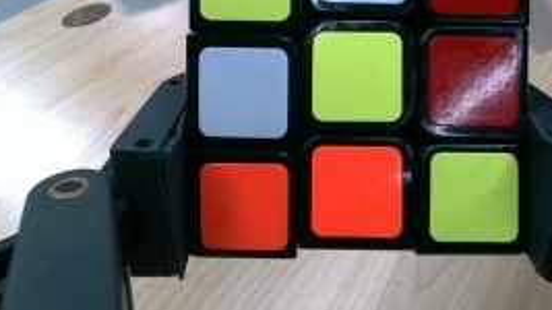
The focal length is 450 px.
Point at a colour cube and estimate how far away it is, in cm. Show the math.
Position in the image: (358, 38)
Edges: (189, 82), (526, 82)
Span in pixels = 526 - 189 = 337 px
Real span ≈ 6.0 cm
Depth = focal length × real span / span in pixels = 450 × 6.0 / 337 = 8.0 cm
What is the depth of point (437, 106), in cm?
8.0
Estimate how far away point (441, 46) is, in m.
0.080
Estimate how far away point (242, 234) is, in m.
0.081
